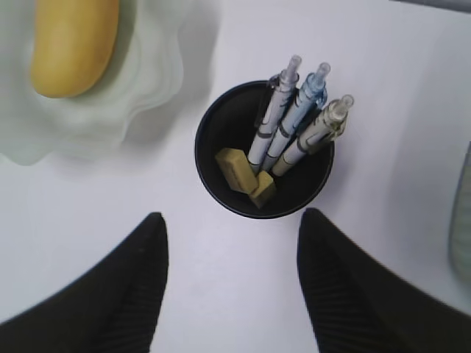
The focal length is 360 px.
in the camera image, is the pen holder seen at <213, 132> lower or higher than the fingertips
Higher.
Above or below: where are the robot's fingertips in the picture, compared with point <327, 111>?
Below.
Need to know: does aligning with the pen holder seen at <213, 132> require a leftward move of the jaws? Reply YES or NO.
YES.
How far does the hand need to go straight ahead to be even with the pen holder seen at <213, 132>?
12.8cm.
